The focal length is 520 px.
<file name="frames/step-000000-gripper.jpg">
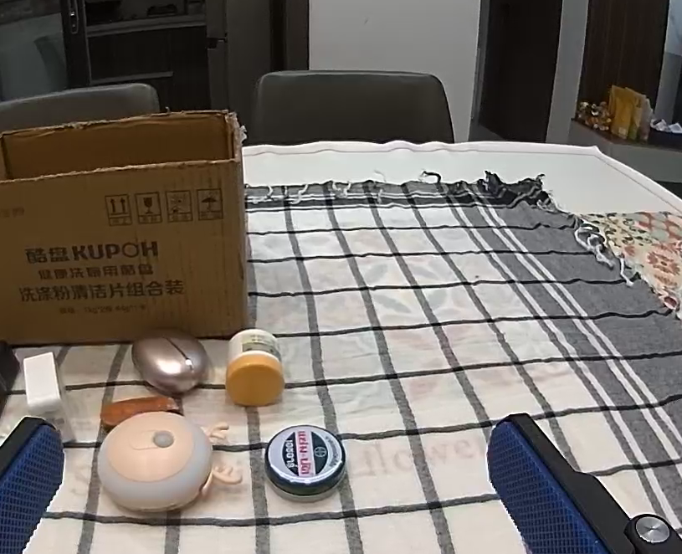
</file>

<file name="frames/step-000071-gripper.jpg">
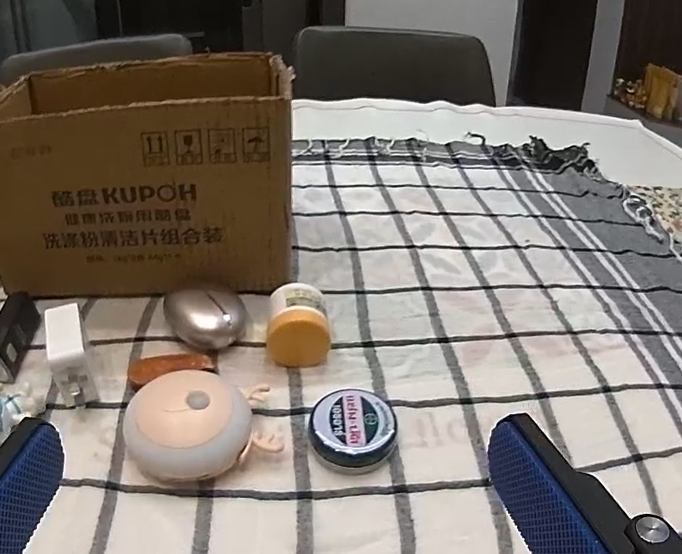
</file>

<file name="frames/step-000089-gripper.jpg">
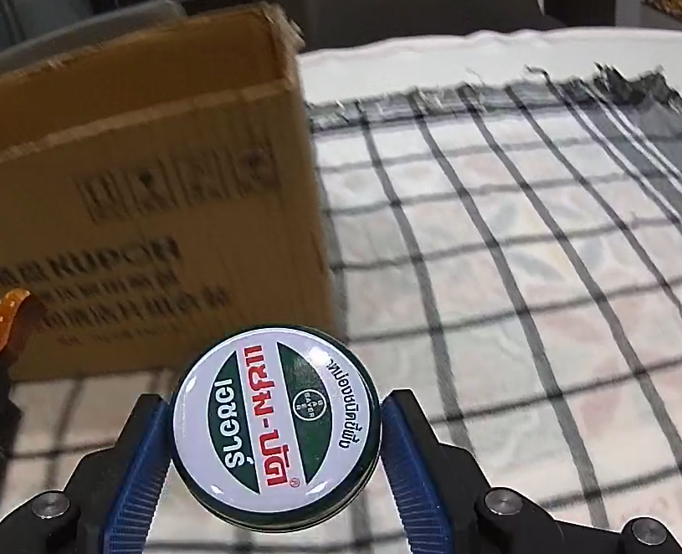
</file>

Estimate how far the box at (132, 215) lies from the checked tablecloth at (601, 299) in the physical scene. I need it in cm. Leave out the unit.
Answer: 25.8
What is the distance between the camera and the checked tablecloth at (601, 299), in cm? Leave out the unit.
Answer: 28.1
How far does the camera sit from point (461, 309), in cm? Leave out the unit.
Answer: 28.8
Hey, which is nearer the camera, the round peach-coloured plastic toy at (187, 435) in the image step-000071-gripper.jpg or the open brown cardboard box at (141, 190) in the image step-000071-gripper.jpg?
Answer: round peach-coloured plastic toy
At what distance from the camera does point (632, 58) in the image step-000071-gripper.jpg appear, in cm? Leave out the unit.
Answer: 237.5
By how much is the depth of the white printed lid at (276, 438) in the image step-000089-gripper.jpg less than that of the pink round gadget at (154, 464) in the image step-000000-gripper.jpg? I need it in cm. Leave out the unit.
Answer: 16.1
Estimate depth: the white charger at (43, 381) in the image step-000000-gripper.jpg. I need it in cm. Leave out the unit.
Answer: 28.6
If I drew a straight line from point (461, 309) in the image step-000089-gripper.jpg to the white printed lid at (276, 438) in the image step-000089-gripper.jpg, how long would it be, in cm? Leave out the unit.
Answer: 20.7
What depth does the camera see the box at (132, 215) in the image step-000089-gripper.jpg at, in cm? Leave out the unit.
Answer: 19.9
